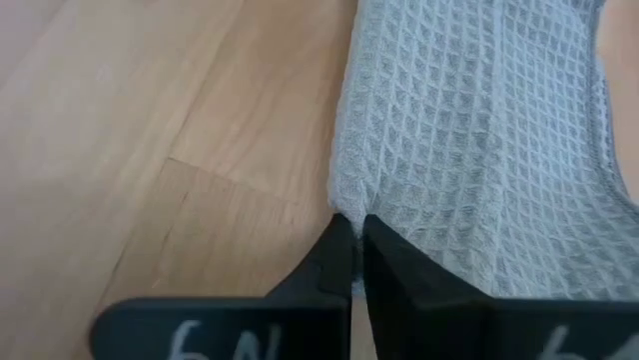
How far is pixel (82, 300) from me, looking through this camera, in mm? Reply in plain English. From the viewpoint of this photo, pixel (82, 300) is 86 mm away.
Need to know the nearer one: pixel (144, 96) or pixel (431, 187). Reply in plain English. Looking at pixel (144, 96) and pixel (431, 187), what sits nearer the lens is pixel (144, 96).
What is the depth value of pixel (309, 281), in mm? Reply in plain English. By my estimate, pixel (309, 281) is 64 mm from the camera.
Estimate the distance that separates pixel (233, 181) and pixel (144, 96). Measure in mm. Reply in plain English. Going straight from pixel (233, 181) to pixel (144, 96) covers 39 mm.
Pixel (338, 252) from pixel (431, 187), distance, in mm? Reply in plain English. The distance of pixel (338, 252) from pixel (431, 187) is about 67 mm.
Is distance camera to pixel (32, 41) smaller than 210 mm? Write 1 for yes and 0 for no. 1
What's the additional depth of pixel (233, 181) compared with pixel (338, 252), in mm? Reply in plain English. The distance from the camera to pixel (233, 181) exceeds that to pixel (338, 252) by 30 mm.
